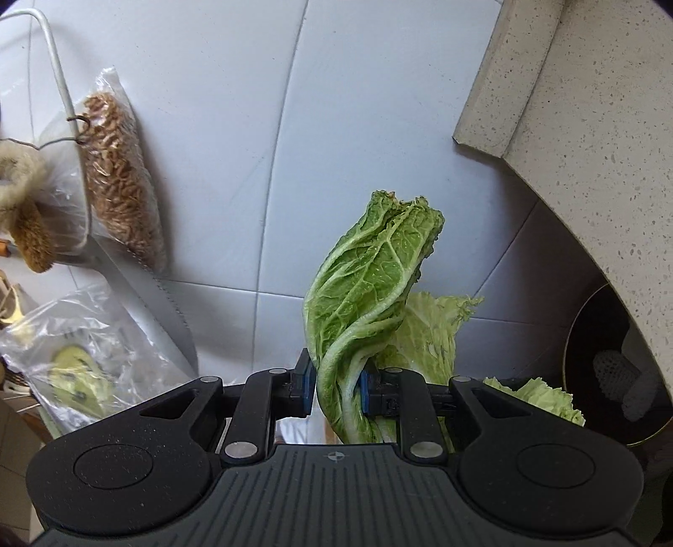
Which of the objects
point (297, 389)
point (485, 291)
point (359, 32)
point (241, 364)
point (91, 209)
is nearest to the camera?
point (297, 389)

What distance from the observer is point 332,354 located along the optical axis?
0.10 m

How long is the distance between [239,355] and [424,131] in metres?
0.35

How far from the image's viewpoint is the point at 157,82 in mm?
164

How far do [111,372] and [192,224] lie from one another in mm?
208

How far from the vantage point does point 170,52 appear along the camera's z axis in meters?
0.15

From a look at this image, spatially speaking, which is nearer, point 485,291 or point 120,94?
point 120,94

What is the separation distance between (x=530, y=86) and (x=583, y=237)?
4.79 inches

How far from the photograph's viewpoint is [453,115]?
19.8 cm

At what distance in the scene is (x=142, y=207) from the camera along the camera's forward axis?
206mm

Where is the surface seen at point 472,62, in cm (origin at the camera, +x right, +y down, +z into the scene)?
(9.6, -15.8, 16.7)

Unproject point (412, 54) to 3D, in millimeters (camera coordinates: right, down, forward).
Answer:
(51, -156, 166)

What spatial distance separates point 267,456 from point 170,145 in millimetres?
236

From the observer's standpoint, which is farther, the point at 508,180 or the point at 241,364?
the point at 241,364

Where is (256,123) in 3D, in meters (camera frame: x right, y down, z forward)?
(-0.059, -0.116, 0.200)

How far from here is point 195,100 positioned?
0.592ft

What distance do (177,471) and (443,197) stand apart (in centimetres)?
26.2

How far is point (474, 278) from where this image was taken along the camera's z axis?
32.2cm

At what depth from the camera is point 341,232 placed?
0.28 m

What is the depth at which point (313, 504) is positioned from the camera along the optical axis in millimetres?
44

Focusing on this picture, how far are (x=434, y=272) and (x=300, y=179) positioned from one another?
166 mm

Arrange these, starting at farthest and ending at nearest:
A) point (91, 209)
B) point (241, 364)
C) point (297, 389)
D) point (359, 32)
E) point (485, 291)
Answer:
point (241, 364)
point (485, 291)
point (91, 209)
point (359, 32)
point (297, 389)

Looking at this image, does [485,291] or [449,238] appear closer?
[449,238]
